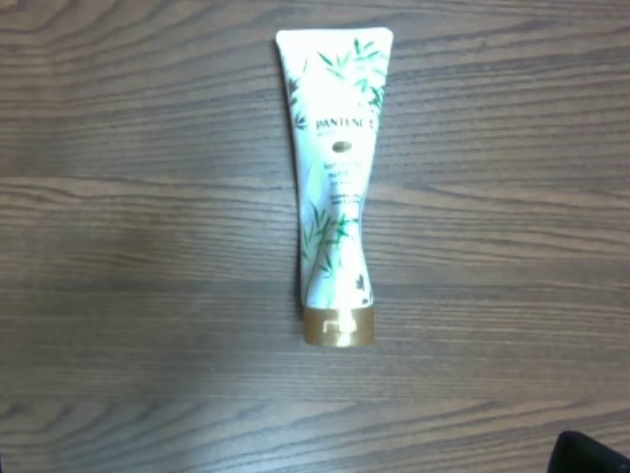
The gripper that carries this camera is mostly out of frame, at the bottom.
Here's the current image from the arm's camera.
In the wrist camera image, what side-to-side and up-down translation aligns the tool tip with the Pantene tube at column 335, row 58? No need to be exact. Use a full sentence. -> Before approaching the Pantene tube at column 335, row 58, the arm must first move 48 millimeters right and 50 millimeters up.
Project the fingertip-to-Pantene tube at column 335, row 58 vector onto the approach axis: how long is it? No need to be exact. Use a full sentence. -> To be level with the Pantene tube at column 335, row 58, the gripper must still advance 301 millimeters.
